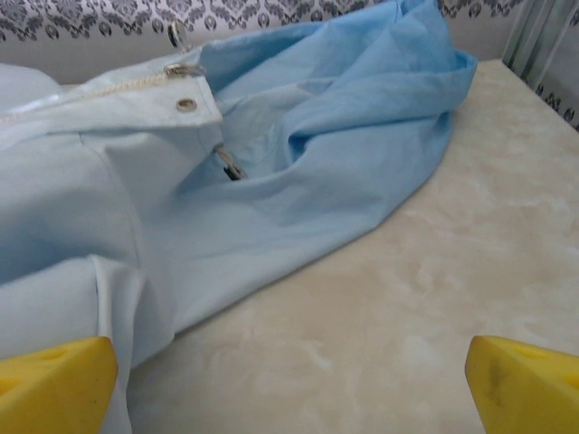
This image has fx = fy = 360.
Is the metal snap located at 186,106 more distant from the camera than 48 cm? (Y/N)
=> N.
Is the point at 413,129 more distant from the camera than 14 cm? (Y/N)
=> Y.
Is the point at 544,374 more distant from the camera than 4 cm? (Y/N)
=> Y.
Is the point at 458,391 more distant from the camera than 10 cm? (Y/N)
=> Y.
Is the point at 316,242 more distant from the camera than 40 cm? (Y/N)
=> N.
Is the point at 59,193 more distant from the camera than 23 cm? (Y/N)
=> N.
